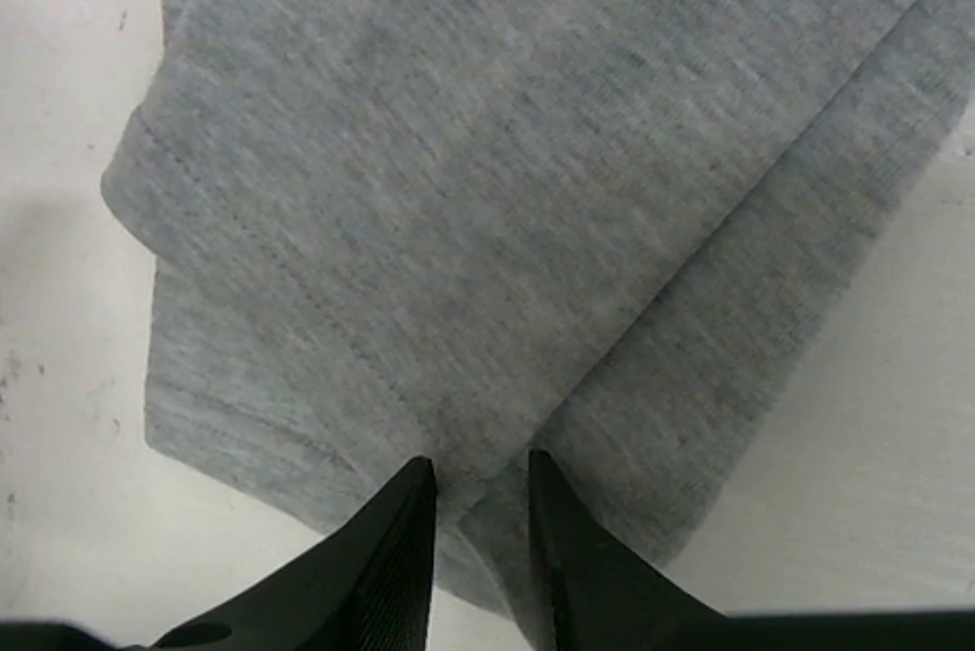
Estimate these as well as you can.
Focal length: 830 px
the fabric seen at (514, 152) distance (gripper tips) ... 5.6cm.
